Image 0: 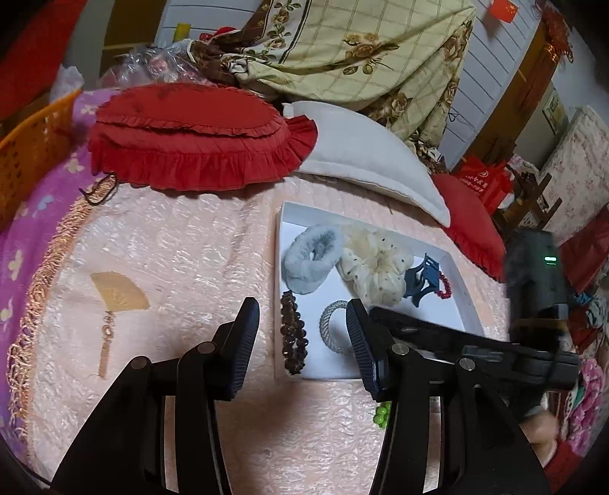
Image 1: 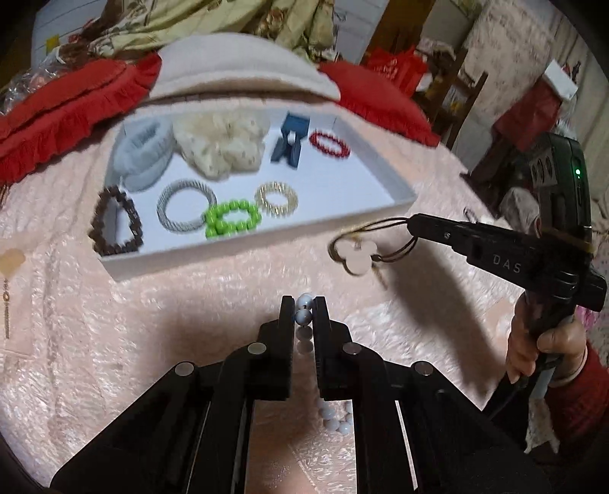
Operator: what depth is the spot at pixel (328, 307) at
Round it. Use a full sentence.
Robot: Measured from the camera, the spot at pixel (328, 307) is 18 cm away.
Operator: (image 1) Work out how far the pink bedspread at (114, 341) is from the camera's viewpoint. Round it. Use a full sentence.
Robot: Along the camera's viewing axis, the pink bedspread at (114, 341) is 11 cm out.
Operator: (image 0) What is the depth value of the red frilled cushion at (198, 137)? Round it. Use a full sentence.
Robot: Relative to the camera, the red frilled cushion at (198, 137) sits at a depth of 25 cm.
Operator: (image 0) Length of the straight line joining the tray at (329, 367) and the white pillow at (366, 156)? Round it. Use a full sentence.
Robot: Between the tray at (329, 367) and the white pillow at (366, 156), the distance is 36 cm.
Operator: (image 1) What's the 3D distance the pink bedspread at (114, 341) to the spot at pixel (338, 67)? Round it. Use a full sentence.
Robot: The segment joining the pink bedspread at (114, 341) and the spot at pixel (338, 67) has a length of 72 cm.
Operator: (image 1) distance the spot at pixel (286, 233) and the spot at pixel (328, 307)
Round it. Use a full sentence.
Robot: The actual distance between the spot at pixel (286, 233) and the spot at pixel (328, 307) is close to 7 cm.
